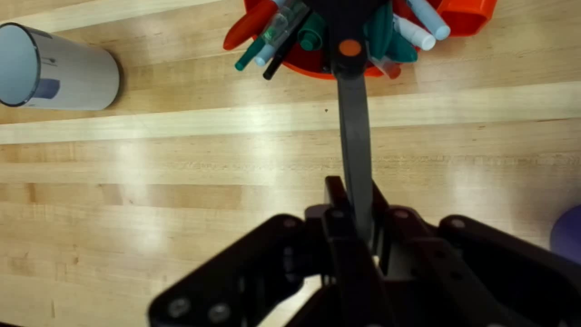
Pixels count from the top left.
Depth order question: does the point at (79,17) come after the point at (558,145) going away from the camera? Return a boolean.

true

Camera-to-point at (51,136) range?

approx. 0.423 m

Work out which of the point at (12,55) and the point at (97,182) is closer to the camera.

the point at (12,55)

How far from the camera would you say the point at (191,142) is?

approx. 0.359 m

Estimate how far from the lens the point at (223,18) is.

approx. 0.330 m

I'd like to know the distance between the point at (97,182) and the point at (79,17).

approx. 0.193 m

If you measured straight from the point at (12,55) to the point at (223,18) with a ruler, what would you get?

approx. 0.190 m

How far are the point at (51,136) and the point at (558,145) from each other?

approx. 0.536 m

